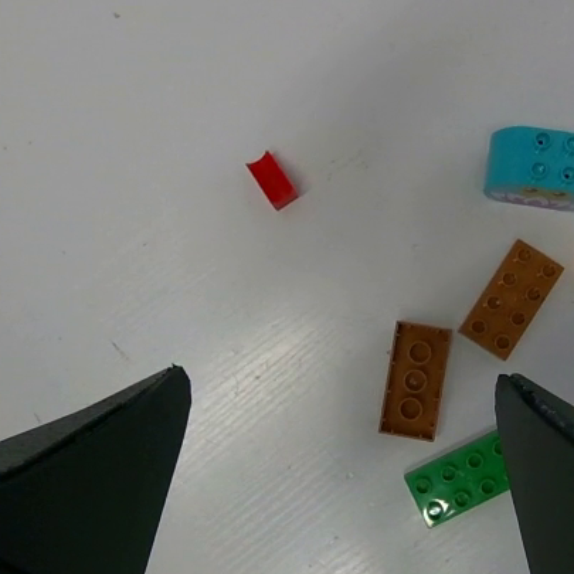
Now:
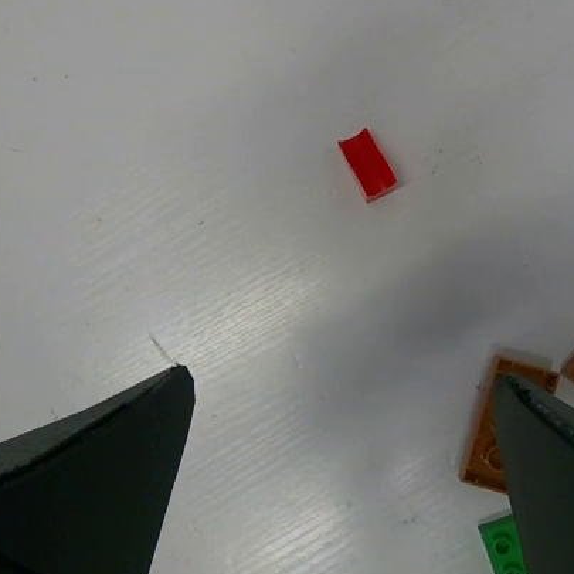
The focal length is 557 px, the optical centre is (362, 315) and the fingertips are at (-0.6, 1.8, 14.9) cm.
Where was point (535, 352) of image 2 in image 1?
[433, 315]
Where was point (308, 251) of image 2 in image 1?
[234, 258]
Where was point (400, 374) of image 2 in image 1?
[321, 350]
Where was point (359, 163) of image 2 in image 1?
[265, 180]
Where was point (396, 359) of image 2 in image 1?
[316, 337]
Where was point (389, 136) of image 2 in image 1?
[288, 155]
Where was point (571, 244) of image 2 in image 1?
[451, 222]
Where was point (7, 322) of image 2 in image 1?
out of view
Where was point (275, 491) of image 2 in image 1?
[230, 464]
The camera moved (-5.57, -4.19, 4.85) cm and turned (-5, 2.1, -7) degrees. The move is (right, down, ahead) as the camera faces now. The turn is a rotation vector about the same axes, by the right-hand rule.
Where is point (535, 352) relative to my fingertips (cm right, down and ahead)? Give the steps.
Match in image 1: (433, 315)
Lens distortion: small
Corrected for the turn = (433, 315) rotated by (5, -2.1, 7) degrees = (415, 274)
Parallax in x = 415 - 535 = -120 px
Pixels from centre = 415 - 362 = 53 px
Depth = (focal length * move right - pixels from centre * move ahead) / parallax = (557 * (-5.57) - 53 * 4.85) / (-120) = (-3102.49 - 257.05) / (-120) = -3359.54 / (-120) = 28.0 cm
Right of the camera = (x - centre x) * depth / focal length = (535 - 362) * 28.0 / 557 = 8.7 cm
Down from the camera = (y - centre y) * depth / focal length = (352 - 315) * 28.0 / 557 = 1.9 cm
From the fingertips = (right, down, depth) - fingertips = (8.7, 1.9, 28.0) - (-0.6, 1.8, 14.9) = (9.3, 0.1, 13.1) cm
If I closed now, would that point be between the fingertips? no
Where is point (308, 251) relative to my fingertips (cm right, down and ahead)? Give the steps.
Match in image 1: (234, 258)
Lens distortion: small
Corrected for the turn = (234, 258) rotated by (5, -2.1, 7) degrees = (221, 191)
Parallax in x = 221 - 308 = -87 px
Pixels from centre = 221 - 362 = -141 px
Depth = (focal length * move right - pixels from centre * move ahead) / parallax = (557 * (-5.57) - (-141) * 4.85) / (-87) = (-3102.49 - (-683.85)) / (-87) = -2418.64 / (-87) = 27.8 cm
Right of the camera = (x - centre x) * depth / focal length = (308 - 362) * 27.8 / 557 = -2.7 cm
Down from the camera = (y - centre y) * depth / focal length = (251 - 315) * 27.8 / 557 = -3.2 cm
From the fingertips = (right, down, depth) - fingertips = (-2.7, -3.2, 27.8) - (-0.6, 1.8, 14.9) = (-2.1, -5.0, 12.9) cm
If I closed now, would that point be between the fingertips? no
